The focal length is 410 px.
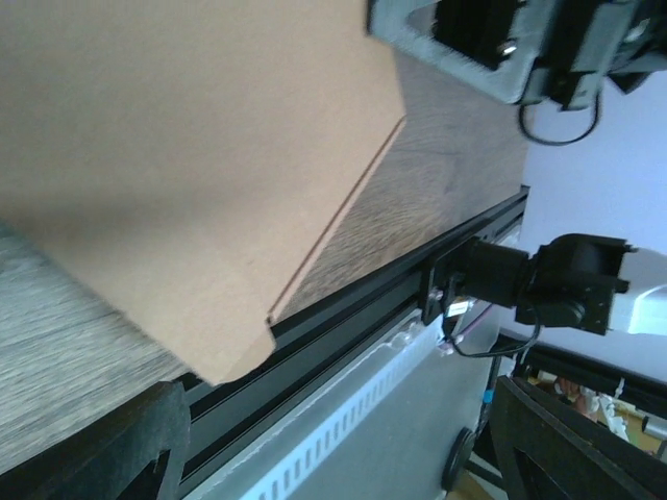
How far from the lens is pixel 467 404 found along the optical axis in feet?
2.31

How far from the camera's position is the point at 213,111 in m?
0.13

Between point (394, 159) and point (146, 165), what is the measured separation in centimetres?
19.6

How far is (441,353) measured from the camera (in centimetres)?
48.8

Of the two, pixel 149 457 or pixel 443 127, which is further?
pixel 443 127

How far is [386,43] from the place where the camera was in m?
0.19

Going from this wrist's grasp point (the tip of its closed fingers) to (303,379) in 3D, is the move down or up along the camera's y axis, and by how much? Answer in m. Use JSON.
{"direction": "down", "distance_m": 0.045}

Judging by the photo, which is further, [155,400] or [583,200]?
[583,200]

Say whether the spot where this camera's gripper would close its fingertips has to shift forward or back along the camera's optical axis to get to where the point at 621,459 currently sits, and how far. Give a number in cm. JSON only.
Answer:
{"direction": "back", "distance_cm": 3.9}

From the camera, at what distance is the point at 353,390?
1.031 ft

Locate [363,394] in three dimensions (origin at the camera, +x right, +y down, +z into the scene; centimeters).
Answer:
(2.1, 11.4, 32.9)

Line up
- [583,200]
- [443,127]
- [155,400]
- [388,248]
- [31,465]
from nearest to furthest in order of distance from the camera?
[31,465]
[155,400]
[388,248]
[443,127]
[583,200]

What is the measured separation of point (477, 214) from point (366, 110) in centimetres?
33.3

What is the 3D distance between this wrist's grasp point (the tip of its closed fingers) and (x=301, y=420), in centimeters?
18.5

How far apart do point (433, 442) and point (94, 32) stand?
0.60m

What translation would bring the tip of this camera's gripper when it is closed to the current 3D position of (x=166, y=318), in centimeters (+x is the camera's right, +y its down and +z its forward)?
(-5.8, -1.3, 4.1)

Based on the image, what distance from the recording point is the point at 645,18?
19.8 cm

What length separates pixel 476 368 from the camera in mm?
697

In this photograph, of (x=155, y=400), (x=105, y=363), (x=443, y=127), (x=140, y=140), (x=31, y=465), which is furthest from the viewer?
(x=443, y=127)

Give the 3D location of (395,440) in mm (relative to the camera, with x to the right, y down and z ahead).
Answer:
(61, 198, 432)

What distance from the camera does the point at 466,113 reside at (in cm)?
37.2

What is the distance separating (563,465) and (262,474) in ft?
0.71

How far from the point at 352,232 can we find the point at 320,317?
0.06m

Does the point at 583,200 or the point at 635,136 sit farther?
the point at 583,200

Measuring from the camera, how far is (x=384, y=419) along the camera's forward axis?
388 millimetres

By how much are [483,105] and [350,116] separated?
274mm

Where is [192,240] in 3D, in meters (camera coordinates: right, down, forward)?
(-0.048, -0.004, 0.136)
